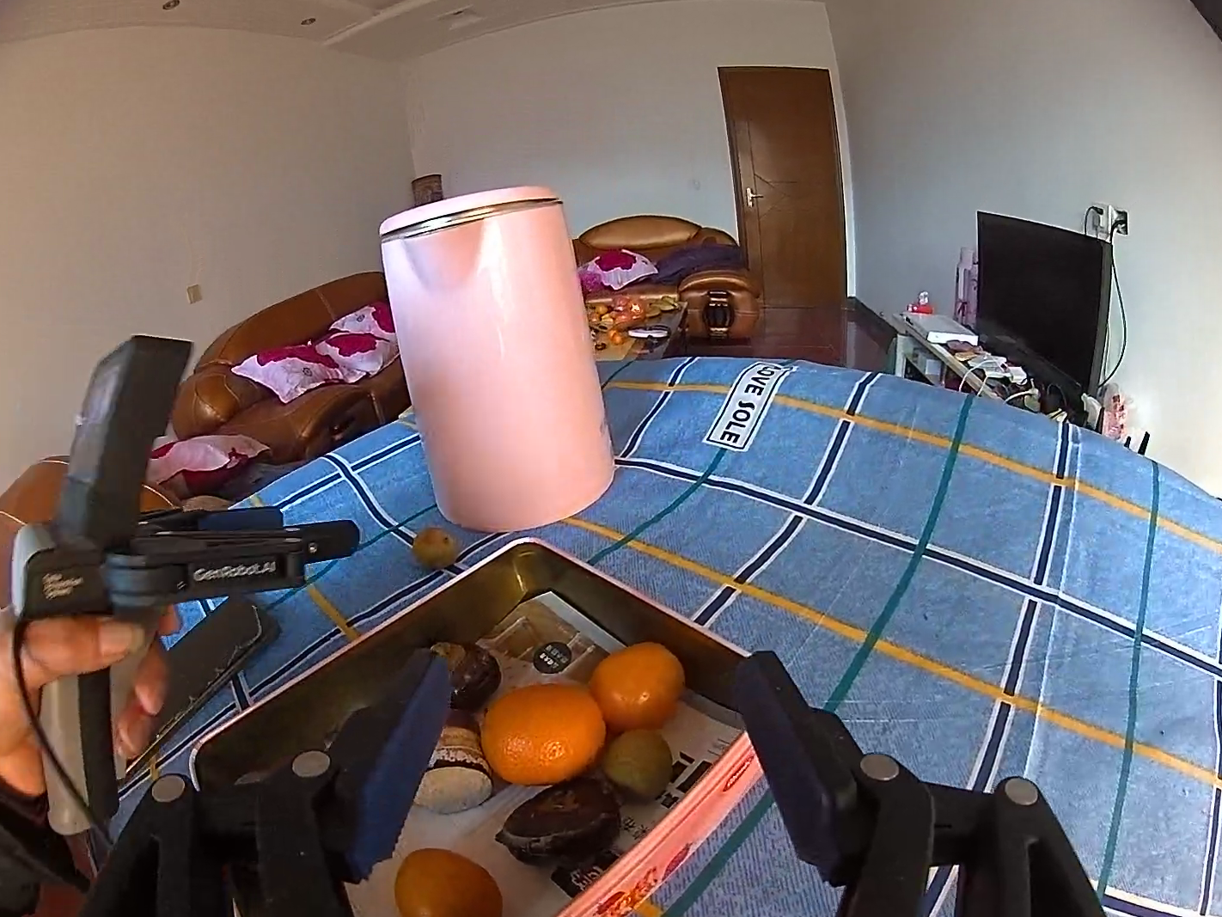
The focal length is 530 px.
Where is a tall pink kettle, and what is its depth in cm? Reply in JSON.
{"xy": [497, 353], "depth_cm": 29.4}
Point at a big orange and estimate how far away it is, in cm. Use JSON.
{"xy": [544, 733], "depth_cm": 17.3}
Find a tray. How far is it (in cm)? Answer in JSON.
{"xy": [525, 571], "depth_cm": 26.8}
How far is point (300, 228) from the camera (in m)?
2.600
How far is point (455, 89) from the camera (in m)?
3.129
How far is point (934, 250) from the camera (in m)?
2.086
